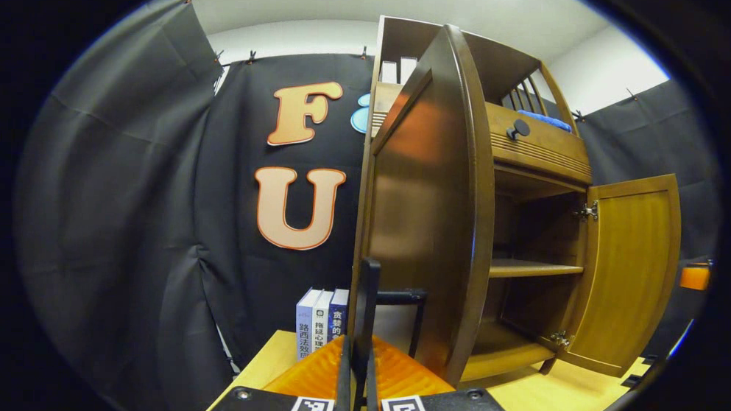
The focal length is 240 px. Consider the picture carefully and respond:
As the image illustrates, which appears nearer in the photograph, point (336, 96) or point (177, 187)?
point (177, 187)

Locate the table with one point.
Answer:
[556, 409]

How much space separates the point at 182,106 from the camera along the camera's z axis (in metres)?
0.641

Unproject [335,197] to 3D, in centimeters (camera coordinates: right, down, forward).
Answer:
(-10.4, -3.1, 81.2)

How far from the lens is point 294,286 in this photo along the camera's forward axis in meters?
0.805

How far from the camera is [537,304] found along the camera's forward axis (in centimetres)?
52.5

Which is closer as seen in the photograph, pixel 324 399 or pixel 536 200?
pixel 324 399

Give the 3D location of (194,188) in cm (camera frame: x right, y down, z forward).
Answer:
(-64.7, -8.6, 72.8)

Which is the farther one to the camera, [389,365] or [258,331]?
[258,331]

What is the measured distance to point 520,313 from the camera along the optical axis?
0.603 meters

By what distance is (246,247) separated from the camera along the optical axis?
81.1cm

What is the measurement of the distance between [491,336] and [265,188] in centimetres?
99.0

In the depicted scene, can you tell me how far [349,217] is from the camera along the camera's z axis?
2.649ft

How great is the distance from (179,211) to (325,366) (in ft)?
2.844

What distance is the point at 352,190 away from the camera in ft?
2.668

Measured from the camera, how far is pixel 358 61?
0.902 m

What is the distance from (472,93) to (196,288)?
38.08 inches

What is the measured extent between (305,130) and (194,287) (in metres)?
0.787
